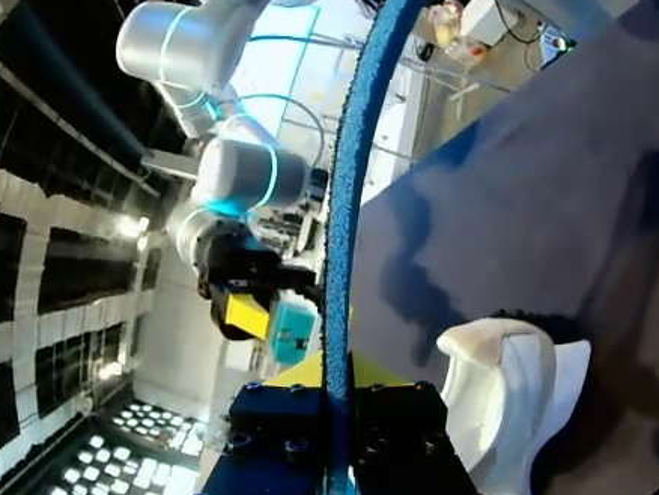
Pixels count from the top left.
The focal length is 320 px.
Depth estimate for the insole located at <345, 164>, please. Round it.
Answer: 7 cm
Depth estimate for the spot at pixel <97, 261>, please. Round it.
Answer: 573 cm
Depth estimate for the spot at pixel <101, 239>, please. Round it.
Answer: 565 cm
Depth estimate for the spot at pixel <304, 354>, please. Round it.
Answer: 155 cm
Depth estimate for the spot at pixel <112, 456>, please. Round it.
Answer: 491 cm
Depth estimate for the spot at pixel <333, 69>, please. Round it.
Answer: 309 cm
